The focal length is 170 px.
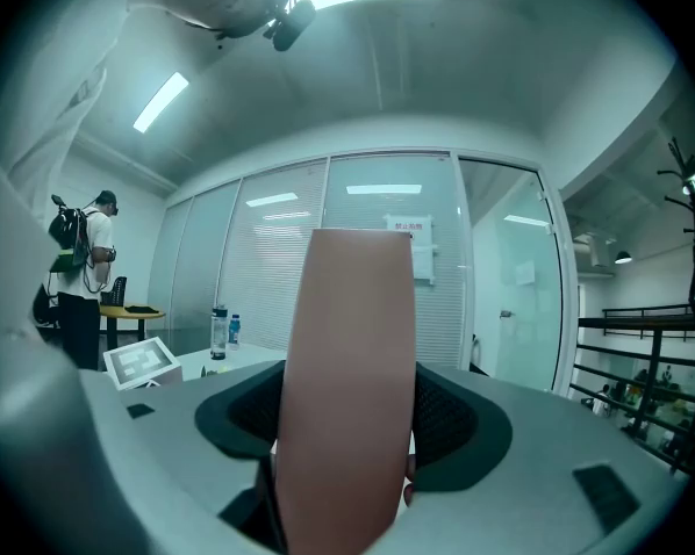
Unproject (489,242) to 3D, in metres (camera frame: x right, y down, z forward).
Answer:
(1.991, -0.493, 2.035)

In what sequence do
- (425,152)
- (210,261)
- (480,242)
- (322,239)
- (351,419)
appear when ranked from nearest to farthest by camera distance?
(351,419), (322,239), (425,152), (210,261), (480,242)

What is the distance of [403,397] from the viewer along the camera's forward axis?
0.070 m

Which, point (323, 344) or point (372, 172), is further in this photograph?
point (372, 172)

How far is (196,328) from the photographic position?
1595mm

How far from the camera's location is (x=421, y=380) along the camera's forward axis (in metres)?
0.073

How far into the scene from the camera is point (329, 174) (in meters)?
1.459

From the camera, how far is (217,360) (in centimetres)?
65.8

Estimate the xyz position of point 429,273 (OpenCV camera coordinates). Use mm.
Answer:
(568, -28, 1151)

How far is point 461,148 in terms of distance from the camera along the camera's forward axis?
3.940 feet

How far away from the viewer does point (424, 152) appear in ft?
4.221

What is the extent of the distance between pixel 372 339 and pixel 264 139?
266.7 centimetres

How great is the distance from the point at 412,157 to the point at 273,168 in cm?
140.7

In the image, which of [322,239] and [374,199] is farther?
[374,199]

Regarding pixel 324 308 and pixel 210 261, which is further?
pixel 210 261

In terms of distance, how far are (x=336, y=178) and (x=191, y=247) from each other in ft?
6.712

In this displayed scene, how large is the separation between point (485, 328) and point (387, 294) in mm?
2958

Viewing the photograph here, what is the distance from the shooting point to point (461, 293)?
3.606 feet

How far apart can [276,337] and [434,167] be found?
76.65 inches

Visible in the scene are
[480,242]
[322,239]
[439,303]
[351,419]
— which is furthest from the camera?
[480,242]

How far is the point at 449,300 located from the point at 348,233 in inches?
49.05

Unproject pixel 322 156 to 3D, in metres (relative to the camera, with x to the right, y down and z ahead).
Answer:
(-0.242, -1.184, 1.497)

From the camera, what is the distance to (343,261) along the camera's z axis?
3.83 inches
